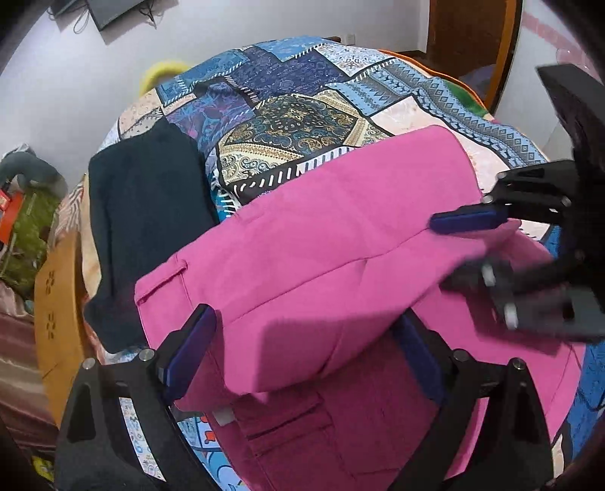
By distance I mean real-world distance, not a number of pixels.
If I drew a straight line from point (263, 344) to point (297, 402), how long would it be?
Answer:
3.6 cm.
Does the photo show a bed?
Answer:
Yes.
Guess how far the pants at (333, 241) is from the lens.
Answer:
13.8 cm.
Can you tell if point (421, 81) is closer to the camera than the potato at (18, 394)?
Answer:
Potato not visible.
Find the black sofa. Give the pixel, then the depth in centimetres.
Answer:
No black sofa in this image.
